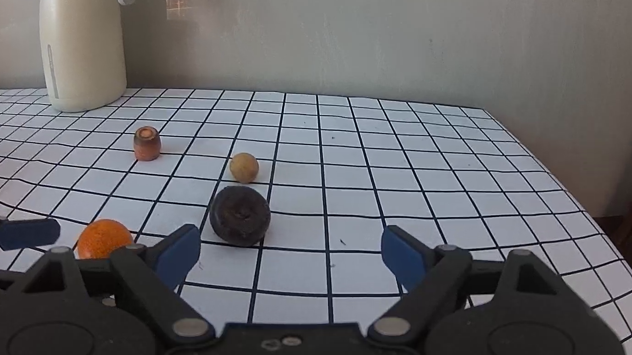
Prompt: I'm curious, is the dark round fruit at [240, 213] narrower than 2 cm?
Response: no

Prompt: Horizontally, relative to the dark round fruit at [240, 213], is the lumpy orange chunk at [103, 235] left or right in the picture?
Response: left

